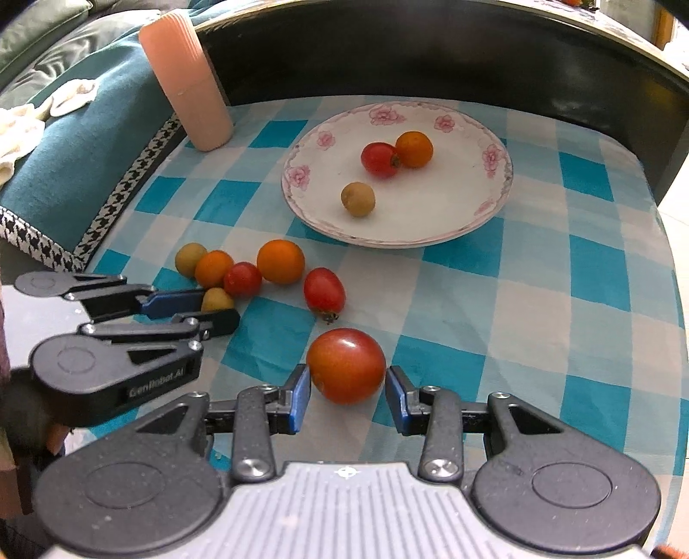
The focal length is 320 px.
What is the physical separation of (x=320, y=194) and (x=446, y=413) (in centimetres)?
21.3

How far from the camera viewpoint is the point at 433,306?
0.664 feet

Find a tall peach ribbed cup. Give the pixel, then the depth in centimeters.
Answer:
(187, 82), 25.3 centimeters

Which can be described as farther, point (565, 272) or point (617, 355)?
point (565, 272)

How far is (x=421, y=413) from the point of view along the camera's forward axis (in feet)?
0.312

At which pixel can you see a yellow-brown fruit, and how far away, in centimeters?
(216, 299), 20.8 centimeters

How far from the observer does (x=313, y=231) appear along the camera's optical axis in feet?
0.823

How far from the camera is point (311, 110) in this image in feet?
1.125

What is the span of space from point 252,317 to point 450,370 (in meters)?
0.139

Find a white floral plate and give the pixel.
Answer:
(465, 215)

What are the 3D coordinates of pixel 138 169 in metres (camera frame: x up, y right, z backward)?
(0.163, -0.260, -0.317)

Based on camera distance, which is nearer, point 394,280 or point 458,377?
point 458,377

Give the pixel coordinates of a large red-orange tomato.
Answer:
[347,366]

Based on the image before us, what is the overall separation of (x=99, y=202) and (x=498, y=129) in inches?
17.50

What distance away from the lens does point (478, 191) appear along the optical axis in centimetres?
22.3

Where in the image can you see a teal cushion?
(73, 142)

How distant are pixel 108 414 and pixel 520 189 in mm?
312

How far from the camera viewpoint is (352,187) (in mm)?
224

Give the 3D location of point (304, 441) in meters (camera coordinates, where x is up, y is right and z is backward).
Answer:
(-0.085, -0.025, -0.177)

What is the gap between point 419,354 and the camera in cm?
19.0

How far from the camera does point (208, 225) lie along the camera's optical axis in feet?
0.911

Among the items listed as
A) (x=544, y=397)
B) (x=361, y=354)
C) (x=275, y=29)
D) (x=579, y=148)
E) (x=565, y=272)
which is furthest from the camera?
(x=275, y=29)
